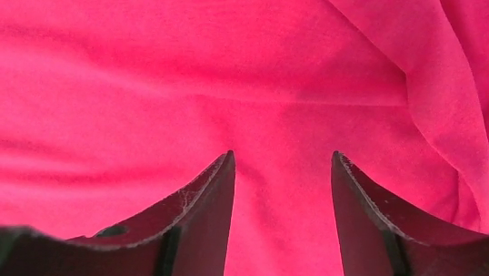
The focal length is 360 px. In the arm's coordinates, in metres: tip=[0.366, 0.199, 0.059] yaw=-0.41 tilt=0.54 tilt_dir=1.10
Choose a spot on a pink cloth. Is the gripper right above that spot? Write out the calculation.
Pink cloth: pixel (396, 31)
Spot straight below the gripper: (280, 126)
Error right in the image ≈ 0.056 m
Error up in the image ≈ 0.050 m
Image right, in the arm's axes = (cos(yaw), sin(yaw)) = (cos(-0.41), sin(-0.41)) = (0.917, -0.399)
Image up, in the arm's axes = (-sin(yaw), cos(yaw)) = (0.399, 0.917)
Move = error right × image right + error up × image up = 0.056 × (0.917, -0.399) + 0.050 × (0.399, 0.917) = (0.071, 0.024) m
New position = tip + move = (0.366, 0.199) + (0.071, 0.024) = (0.437, 0.223) m
Length of the move = √(0.071² + 0.024²) = 0.075 m
Lined up (within 0.02 m)? 0.075 ≥ 0.02, so no
